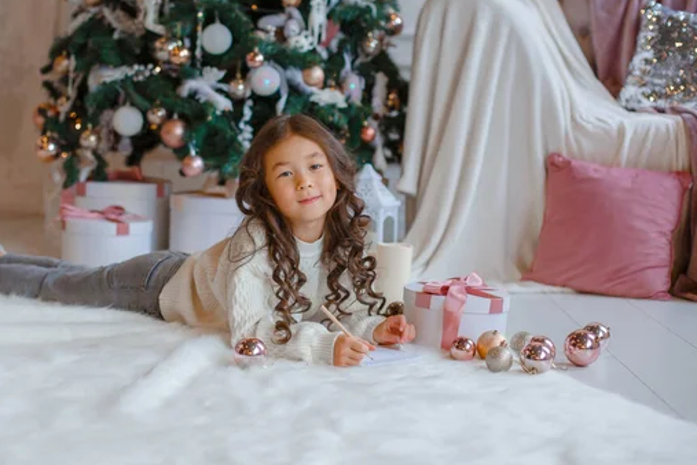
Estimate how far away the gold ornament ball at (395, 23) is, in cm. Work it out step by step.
Edge pixels: (394, 12), (394, 35)
True span ~ 7.9 cm
Span in the image = 35 - 12 = 23 px
Focal length ~ 940 px
Depth = focal length * true span / span in the image = 940 * 7.9 / 23 = 322.9 cm
